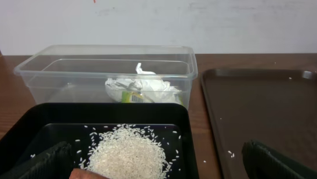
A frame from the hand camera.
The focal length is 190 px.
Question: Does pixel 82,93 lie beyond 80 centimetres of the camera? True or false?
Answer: false

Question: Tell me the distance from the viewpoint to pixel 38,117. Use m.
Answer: about 0.328 metres

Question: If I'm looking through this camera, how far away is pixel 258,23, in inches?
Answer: about 22.0 inches

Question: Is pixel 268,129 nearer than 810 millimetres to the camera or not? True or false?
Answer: true

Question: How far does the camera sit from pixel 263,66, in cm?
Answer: about 52.9 centimetres

